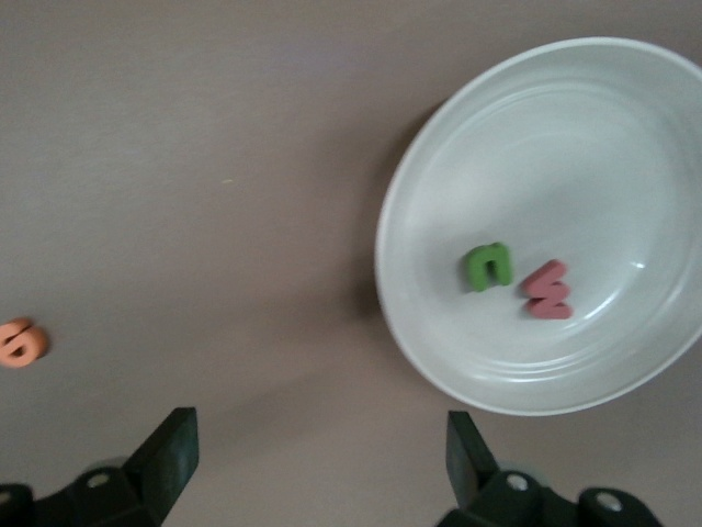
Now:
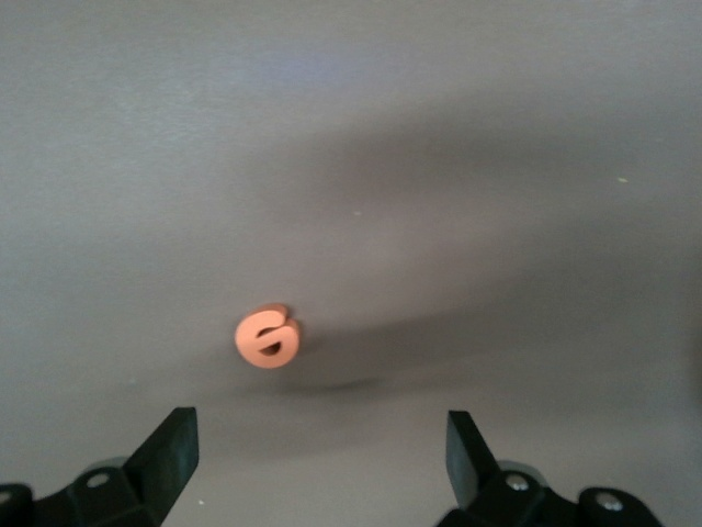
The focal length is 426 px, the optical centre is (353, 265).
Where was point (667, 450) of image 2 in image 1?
[355, 371]
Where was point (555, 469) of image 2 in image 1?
[278, 402]
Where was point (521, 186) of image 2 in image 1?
[157, 199]
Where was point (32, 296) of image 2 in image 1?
out of view
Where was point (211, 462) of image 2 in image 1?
[17, 447]
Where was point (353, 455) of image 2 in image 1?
[122, 419]
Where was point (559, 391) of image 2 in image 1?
[253, 342]
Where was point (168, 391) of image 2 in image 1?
out of view
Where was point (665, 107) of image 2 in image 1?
[234, 125]
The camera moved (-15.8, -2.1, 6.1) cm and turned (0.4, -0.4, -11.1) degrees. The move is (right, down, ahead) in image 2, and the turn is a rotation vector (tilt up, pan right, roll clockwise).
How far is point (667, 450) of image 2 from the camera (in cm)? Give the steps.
In image 1: (355, 371)
Lens distortion: small
Corrected for the turn = (355, 371) rotated by (-0.4, 0.4, 11.1) degrees = (337, 373)
Parallax in x = 337 - 667 = -330 px
Pixels from centre = 337 - 353 = -16 px
Depth = (focal length * move right - pixels from centre * move ahead) / parallax = (426 * (-15.8) - (-16) * 6.1) / (-330) = (-6730.8 - (-97.6)) / (-330) = -6633.2 / (-330) = 20.1 cm
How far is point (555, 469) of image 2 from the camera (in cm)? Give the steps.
In image 1: (278, 402)
Lens distortion: small
Corrected for the turn = (278, 402) rotated by (-0.4, 0.4, 11.1) degrees = (256, 388)
Parallax in x = 256 - 555 = -299 px
Pixels from centre = 256 - 353 = -97 px
Depth = (focal length * move right - pixels from centre * move ahead) / parallax = (426 * (-15.8) - (-97) * 6.1) / (-299) = (-6730.8 - (-591.7)) / (-299) = -6139.1 / (-299) = 20.5 cm
